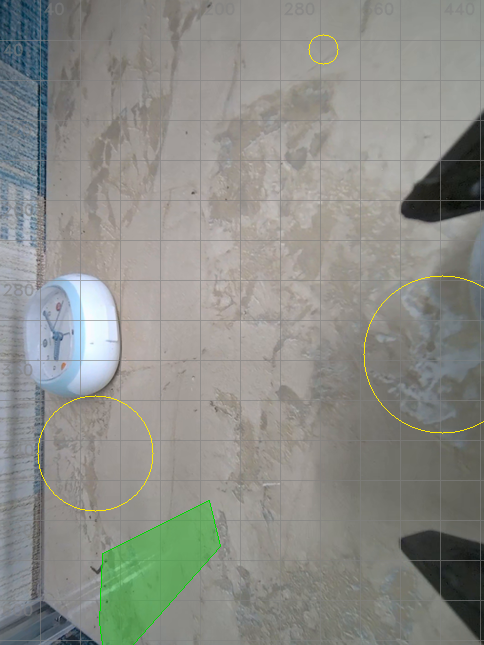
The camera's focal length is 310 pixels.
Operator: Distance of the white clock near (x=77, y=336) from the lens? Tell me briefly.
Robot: The depth is 24.8 centimetres.
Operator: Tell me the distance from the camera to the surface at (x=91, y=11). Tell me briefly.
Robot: About 34.9 centimetres from the camera.
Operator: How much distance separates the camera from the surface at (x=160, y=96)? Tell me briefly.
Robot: 27.8 centimetres, roughly.
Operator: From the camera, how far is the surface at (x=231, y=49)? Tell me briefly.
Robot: Roughly 24.2 centimetres.
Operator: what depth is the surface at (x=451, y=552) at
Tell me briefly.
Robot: Estimated at 7.4 centimetres.
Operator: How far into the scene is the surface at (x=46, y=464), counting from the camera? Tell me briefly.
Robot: Somewhere near 31.6 centimetres.
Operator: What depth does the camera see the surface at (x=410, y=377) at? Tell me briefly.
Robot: Maybe 14.8 centimetres.
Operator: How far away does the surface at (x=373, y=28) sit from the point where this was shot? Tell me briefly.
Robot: It's about 18.8 centimetres away.
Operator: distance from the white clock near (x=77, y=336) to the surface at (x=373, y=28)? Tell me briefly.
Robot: Just about 25.4 centimetres.
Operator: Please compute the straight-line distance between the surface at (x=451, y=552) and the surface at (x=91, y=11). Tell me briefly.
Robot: About 48.3 centimetres, straight-line.
